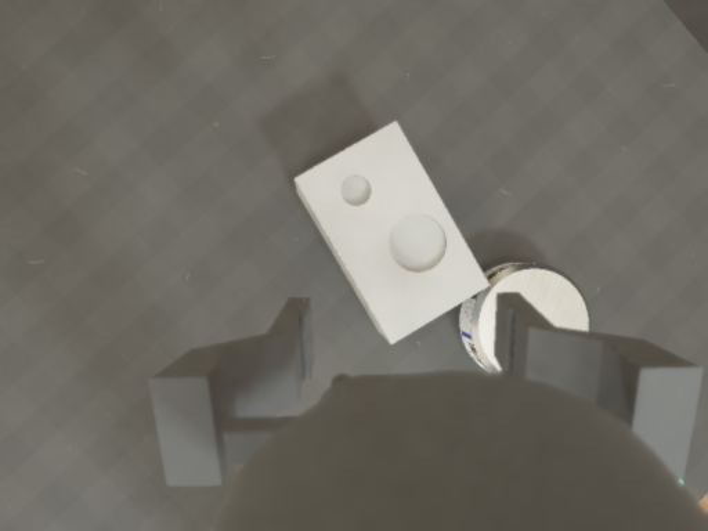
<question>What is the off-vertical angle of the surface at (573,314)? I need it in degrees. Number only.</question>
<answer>90</answer>
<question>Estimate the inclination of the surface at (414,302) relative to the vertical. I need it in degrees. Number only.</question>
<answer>90</answer>
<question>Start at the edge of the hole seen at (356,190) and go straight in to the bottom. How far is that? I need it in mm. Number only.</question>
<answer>6</answer>
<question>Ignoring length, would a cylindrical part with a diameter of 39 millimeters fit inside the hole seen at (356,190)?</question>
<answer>No.</answer>
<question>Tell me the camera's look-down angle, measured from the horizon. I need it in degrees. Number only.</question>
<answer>85</answer>
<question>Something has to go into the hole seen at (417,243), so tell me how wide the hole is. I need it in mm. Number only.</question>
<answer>36</answer>
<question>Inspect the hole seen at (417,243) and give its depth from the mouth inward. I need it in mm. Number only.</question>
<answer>4</answer>
